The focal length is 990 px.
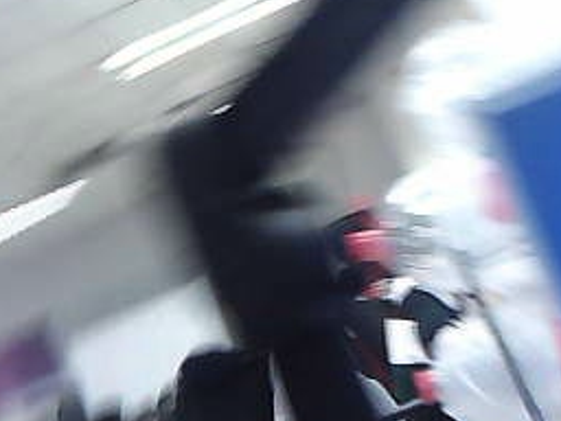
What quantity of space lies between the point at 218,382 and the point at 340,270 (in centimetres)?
290.6

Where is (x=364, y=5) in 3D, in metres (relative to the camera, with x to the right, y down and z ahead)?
(0.041, -0.101, 0.483)

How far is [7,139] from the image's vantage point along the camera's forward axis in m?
5.095

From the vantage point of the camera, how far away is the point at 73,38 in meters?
4.377

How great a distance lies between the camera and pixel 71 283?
5.642m

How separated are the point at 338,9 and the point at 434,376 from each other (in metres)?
1.512

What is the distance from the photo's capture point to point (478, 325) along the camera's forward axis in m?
1.873

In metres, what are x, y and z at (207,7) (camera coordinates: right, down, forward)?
(-0.349, -0.963, 4.690)

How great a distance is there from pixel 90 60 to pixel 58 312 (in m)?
1.616

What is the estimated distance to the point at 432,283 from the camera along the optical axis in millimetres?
1995

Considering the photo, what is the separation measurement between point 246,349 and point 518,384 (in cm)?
141.3

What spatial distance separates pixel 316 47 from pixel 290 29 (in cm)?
1.7

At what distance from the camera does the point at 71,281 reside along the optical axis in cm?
564.8

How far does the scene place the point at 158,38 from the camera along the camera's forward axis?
4.775m

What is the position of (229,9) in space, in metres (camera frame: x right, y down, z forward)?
(-0.251, -0.977, 4.810)

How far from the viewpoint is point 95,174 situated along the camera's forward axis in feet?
19.171

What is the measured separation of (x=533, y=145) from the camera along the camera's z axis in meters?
0.872
